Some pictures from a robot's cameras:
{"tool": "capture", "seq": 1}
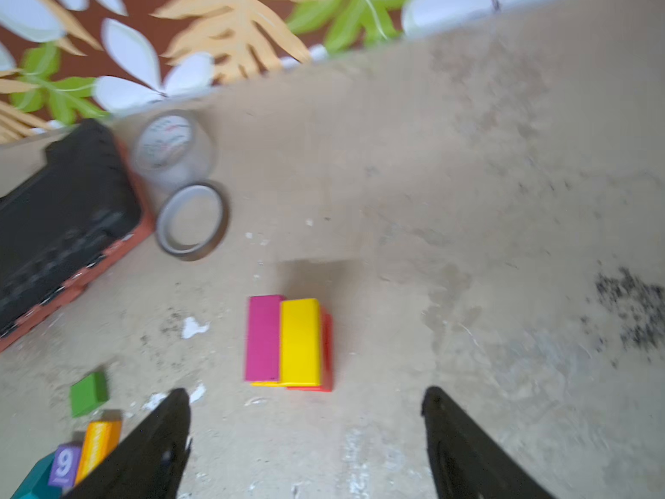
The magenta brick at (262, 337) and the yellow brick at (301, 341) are 3 cm apart.
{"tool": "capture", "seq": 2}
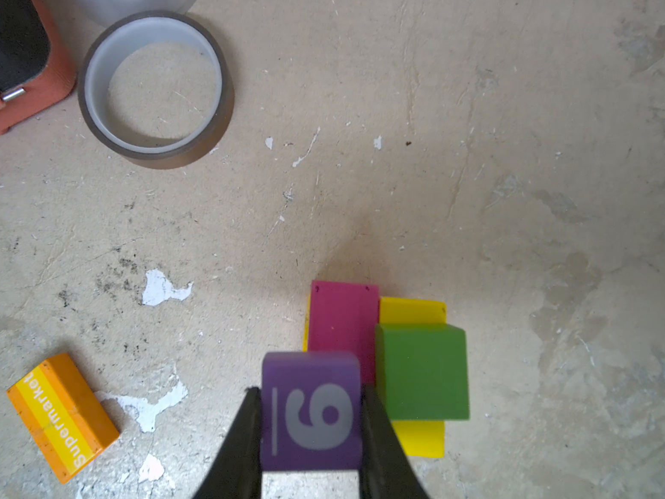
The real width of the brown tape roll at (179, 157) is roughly 9 cm.
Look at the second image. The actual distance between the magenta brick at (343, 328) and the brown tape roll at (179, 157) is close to 14 cm.
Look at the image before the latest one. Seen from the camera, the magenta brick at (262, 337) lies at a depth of 23 cm.
